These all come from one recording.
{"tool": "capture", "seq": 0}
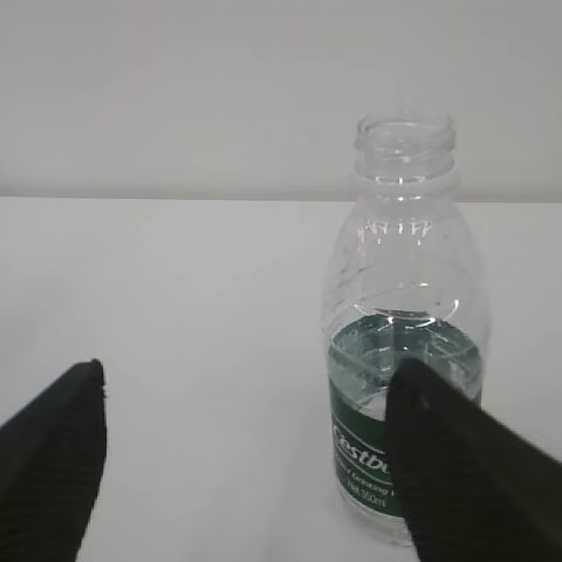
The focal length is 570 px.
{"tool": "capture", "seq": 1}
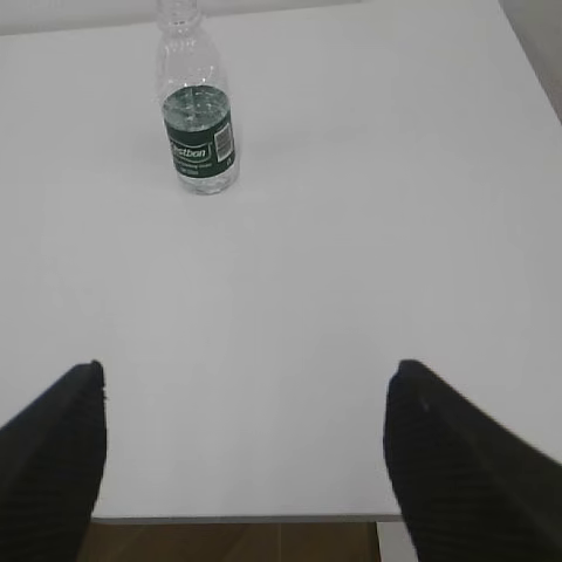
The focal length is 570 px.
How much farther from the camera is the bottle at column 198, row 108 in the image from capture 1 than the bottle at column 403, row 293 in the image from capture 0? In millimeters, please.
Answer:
269
